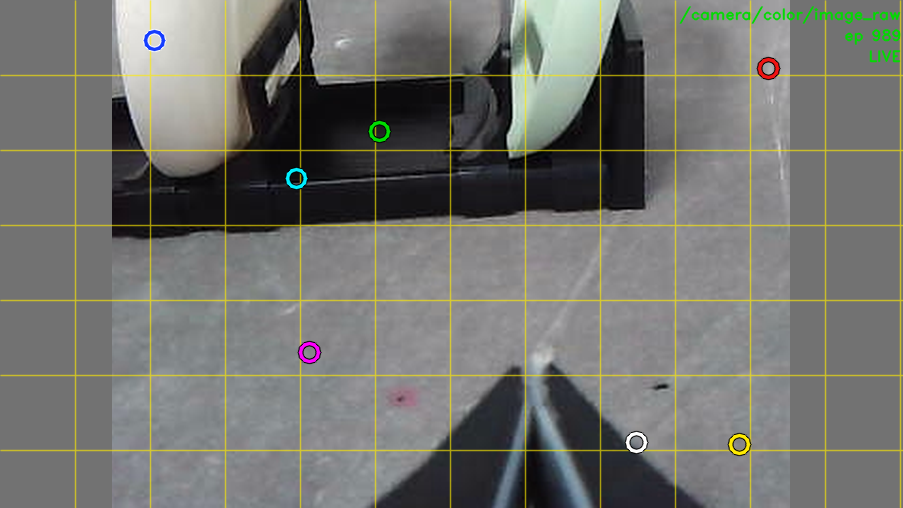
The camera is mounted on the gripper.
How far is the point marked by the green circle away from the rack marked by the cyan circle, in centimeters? about 7.8 cm
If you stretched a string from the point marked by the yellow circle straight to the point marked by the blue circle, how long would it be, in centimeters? about 24.6 cm
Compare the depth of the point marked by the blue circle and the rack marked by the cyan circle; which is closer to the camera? the point marked by the blue circle
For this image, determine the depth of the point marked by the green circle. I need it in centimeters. about 46.2 cm
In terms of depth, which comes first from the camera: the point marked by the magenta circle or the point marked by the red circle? the point marked by the magenta circle
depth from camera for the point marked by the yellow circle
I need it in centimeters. about 26.7 cm
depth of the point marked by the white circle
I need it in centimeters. about 27.4 cm
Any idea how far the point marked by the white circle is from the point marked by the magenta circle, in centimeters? about 12.8 cm
